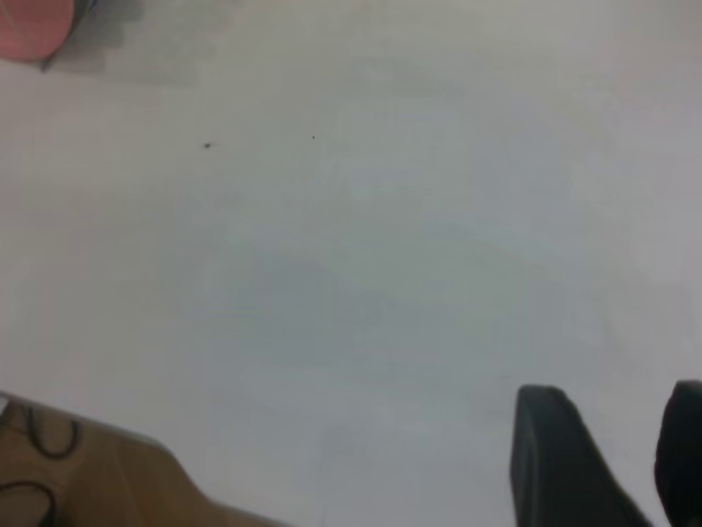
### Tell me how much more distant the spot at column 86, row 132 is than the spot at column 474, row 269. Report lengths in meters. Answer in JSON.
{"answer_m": 0.078}

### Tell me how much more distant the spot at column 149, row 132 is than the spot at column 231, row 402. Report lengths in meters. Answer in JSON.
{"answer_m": 0.130}

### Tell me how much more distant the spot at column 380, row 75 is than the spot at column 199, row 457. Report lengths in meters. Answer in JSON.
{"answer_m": 0.182}

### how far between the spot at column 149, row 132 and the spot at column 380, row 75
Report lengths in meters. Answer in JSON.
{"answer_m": 0.210}

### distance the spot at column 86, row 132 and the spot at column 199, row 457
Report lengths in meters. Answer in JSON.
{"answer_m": 0.307}

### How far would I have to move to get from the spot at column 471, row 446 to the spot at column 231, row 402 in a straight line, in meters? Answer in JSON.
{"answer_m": 0.158}

